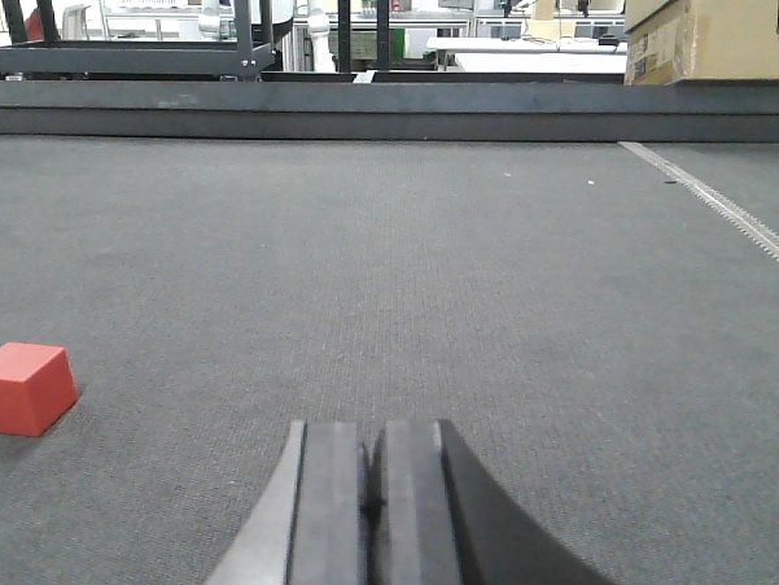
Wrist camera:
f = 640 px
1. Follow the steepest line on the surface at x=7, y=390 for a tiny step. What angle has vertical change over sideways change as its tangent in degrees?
86
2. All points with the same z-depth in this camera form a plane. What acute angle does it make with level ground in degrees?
64
